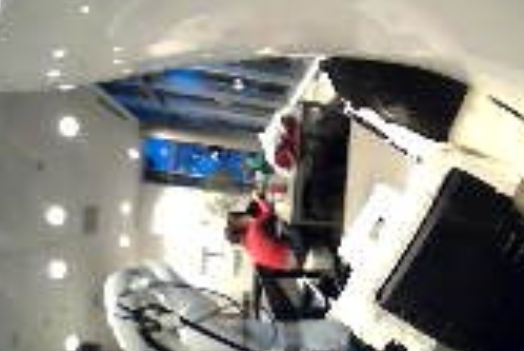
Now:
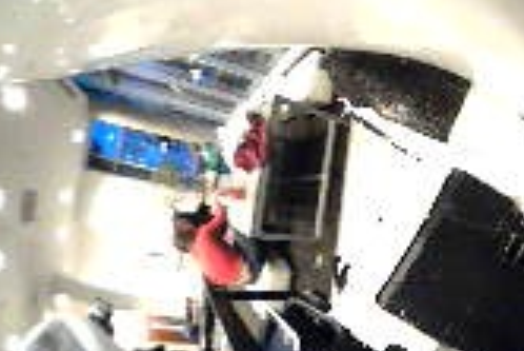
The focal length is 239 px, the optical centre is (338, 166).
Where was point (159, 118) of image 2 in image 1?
[208, 130]
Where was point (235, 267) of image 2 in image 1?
[282, 252]
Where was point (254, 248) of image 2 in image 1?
[297, 234]
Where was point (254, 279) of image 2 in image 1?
[300, 262]
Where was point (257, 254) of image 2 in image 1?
[301, 240]
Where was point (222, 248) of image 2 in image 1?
[271, 238]
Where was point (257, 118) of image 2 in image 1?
[291, 121]
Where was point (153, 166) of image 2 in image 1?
[206, 174]
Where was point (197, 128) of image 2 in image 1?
[244, 135]
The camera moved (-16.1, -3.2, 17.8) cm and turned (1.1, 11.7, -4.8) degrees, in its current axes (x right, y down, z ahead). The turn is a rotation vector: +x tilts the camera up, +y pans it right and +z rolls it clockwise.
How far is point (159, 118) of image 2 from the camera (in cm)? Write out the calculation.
Same point in image 1: (208, 130)
Lens distortion: too large to triangulate
Estimated depth: about 468.4 cm
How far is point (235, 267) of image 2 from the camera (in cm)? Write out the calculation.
Same point in image 1: (282, 252)
Lens distortion: too large to triangulate
Estimated depth: about 170.4 cm
